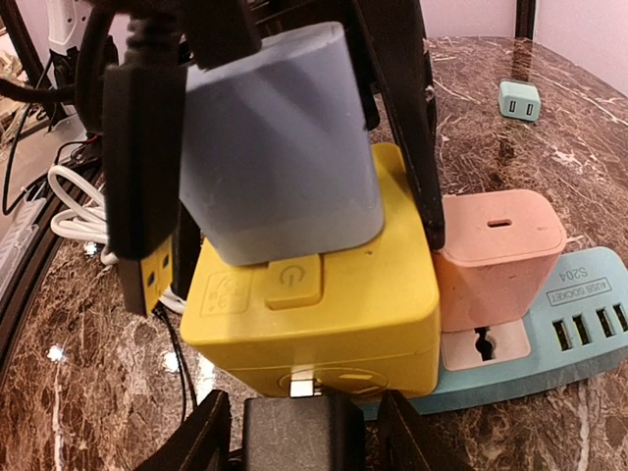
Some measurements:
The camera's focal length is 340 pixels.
Operator: i need the depth for pixel (88,411)
Robot: 14.6 centimetres.
Operator: i need the depth for pixel (392,20)
Robot: 7.3 centimetres.
Operator: i need the depth for pixel (548,421)
Robot: 10.7 centimetres.
Operator: i need the depth for pixel (136,282)
Robot: 4.9 centimetres.
